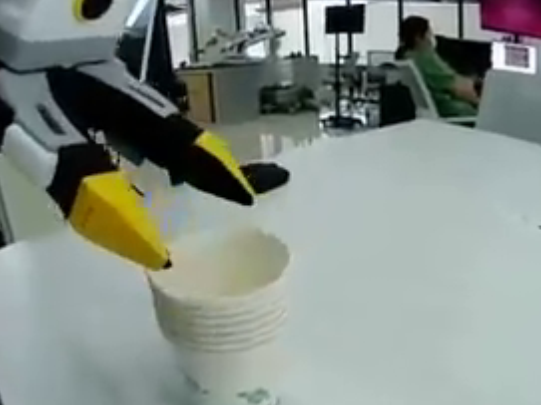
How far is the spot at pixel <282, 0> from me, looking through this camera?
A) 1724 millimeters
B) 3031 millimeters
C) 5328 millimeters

C)

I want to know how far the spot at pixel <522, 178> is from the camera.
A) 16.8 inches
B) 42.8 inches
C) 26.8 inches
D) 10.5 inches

C)

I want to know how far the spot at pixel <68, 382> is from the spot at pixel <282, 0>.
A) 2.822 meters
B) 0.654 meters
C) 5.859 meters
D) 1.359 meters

C)

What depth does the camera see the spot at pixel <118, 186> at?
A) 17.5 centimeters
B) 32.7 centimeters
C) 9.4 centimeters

A)

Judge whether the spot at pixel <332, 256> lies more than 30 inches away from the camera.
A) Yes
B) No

B)

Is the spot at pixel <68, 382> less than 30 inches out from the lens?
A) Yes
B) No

A)

